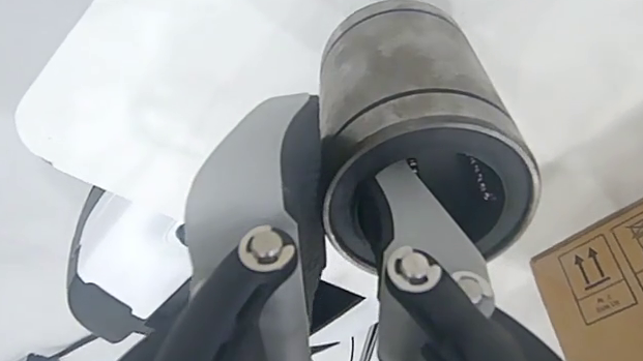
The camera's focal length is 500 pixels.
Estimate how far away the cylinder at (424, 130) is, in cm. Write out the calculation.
Real size ≈ 4.8 cm
Edge pixels: (321, 141), (514, 122)
Size in pixels = √((514 - 321)² + (141 - 122)²) = 194 px
Depth = focal length × real size / size in pixels = 500 × 4.8 / 194 = 12.4 cm
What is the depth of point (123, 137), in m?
0.222
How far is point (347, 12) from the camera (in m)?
0.187
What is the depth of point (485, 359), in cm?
7.5
